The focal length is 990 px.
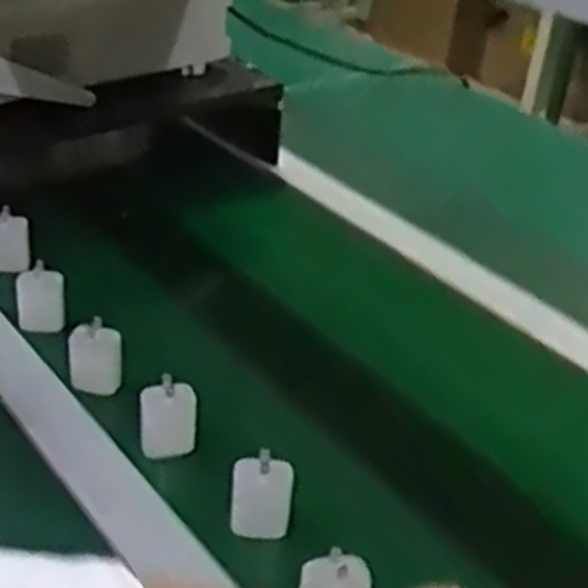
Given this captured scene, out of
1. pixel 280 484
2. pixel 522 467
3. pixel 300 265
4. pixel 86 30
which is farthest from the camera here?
pixel 522 467

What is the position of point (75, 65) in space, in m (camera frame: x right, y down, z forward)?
(-0.231, -0.243, 1.022)

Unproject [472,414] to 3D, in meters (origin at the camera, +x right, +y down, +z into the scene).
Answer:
(0.221, 0.150, 1.257)

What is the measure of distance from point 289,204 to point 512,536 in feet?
1.53

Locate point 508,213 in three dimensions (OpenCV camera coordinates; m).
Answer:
(0.263, -0.100, 1.238)

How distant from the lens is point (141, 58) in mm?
1060

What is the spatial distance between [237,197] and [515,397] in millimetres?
429

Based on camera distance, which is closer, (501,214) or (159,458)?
(159,458)

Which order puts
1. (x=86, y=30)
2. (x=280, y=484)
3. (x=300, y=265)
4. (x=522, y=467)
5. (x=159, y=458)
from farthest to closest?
(x=522, y=467), (x=300, y=265), (x=86, y=30), (x=159, y=458), (x=280, y=484)

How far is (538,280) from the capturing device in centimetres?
123.8

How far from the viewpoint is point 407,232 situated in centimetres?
122.3

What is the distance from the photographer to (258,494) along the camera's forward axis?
26.90 inches

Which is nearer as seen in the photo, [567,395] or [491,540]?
[491,540]

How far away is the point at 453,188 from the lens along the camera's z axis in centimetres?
125.6

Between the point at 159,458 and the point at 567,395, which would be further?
the point at 567,395

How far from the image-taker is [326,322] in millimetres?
1187

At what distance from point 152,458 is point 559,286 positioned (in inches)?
25.60

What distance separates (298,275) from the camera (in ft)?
3.75

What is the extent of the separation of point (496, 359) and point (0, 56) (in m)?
0.69

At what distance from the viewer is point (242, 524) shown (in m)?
0.69

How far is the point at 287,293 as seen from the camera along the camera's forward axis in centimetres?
115.1

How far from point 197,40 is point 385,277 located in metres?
0.35

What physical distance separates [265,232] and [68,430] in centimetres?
37.3
